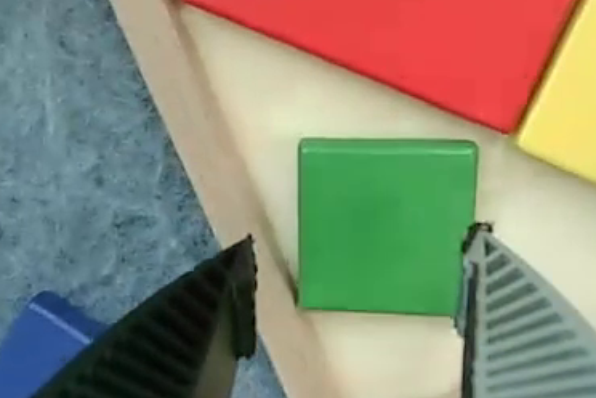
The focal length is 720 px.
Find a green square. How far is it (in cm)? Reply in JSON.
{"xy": [386, 204], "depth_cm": 14.4}
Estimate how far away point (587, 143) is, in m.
0.14
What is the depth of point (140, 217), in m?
0.16
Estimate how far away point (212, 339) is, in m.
0.10
